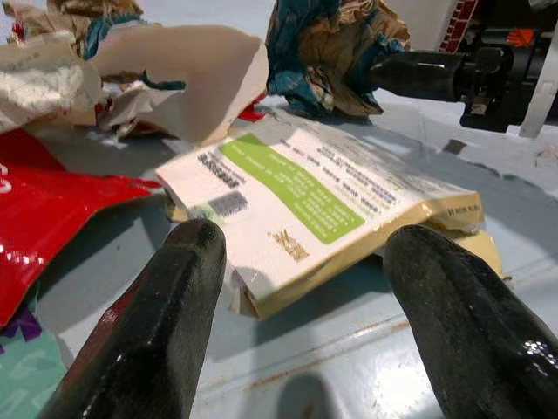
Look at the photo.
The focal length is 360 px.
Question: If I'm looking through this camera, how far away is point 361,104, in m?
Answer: 0.264 m

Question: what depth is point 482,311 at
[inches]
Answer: 2.5 in

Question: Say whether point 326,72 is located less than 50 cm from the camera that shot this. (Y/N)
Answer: Y

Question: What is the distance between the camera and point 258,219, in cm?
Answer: 13.9 cm

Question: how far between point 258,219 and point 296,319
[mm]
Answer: 41 mm

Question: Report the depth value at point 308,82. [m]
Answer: 0.254 m

